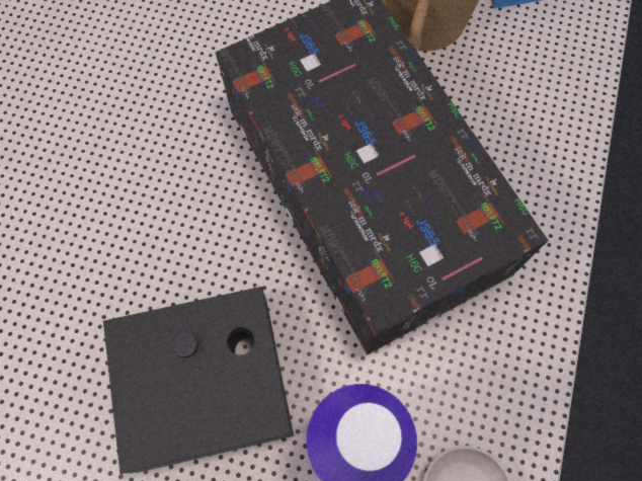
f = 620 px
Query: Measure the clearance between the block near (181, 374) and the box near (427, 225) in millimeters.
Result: 50 mm.
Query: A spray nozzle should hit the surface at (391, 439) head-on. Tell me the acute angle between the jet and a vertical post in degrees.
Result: 0°.
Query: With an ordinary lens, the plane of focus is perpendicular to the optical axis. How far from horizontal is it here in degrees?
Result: 19°.
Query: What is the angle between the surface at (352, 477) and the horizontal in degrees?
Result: 66°.
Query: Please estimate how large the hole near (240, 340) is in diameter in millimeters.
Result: 21 mm.
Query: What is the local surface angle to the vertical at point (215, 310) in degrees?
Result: 90°.
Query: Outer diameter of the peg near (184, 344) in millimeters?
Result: 17 mm.
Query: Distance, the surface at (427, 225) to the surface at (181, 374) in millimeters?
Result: 207 mm.
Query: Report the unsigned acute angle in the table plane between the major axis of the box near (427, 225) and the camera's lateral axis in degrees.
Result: 62°.
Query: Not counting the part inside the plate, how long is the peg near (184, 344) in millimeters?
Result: 6 mm.
